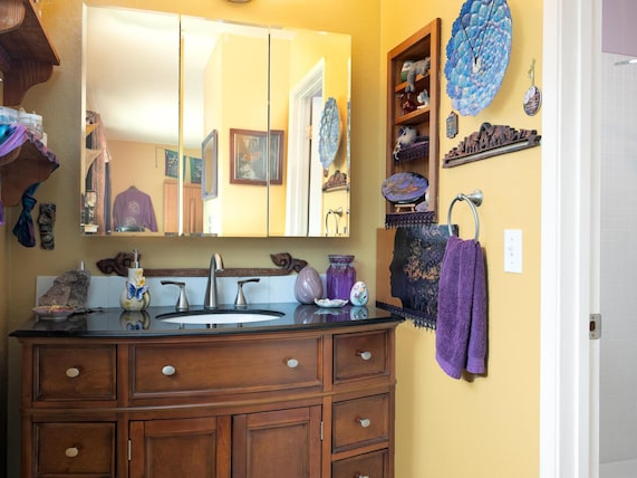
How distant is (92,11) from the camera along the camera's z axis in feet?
6.62

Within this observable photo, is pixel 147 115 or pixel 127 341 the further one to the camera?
pixel 147 115

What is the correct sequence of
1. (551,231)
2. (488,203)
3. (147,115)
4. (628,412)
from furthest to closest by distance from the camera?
1. (628,412)
2. (147,115)
3. (488,203)
4. (551,231)

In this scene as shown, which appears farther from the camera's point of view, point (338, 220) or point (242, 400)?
point (338, 220)

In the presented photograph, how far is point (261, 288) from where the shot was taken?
2300 millimetres

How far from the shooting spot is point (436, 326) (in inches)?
71.4

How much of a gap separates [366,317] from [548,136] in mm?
911

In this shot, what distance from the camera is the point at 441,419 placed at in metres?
1.89

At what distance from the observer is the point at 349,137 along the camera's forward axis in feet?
7.64

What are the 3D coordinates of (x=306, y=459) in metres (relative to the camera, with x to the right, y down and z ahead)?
(-0.04, 0.76, 1.82)

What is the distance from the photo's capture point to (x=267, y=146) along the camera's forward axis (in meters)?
2.22

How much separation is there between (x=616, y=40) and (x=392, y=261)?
5.13ft

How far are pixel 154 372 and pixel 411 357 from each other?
1.00 metres

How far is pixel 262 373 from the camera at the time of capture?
69.5 inches

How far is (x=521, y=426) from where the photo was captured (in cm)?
146

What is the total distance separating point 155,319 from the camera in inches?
74.7

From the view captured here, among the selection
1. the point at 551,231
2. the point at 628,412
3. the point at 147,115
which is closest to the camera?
the point at 551,231

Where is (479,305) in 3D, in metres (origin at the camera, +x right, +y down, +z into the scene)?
(0.49, 0.20, 1.58)

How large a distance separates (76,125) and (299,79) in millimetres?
913

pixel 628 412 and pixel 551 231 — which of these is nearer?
pixel 551 231

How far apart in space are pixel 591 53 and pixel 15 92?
75.4 inches

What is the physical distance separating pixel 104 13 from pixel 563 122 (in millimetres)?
1694

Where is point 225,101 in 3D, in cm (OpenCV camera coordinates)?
(-38, -56, 217)
